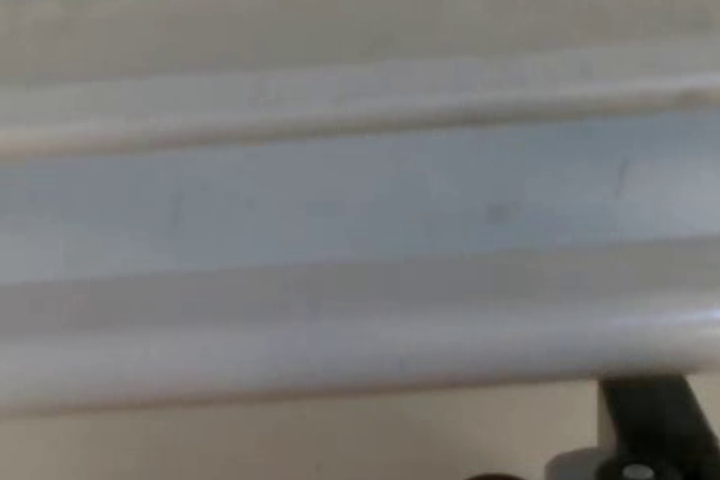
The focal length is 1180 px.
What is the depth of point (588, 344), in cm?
17.3
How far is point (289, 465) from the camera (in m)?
0.304
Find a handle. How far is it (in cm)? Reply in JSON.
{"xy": [393, 319], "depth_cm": 17.6}
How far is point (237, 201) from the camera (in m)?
0.321
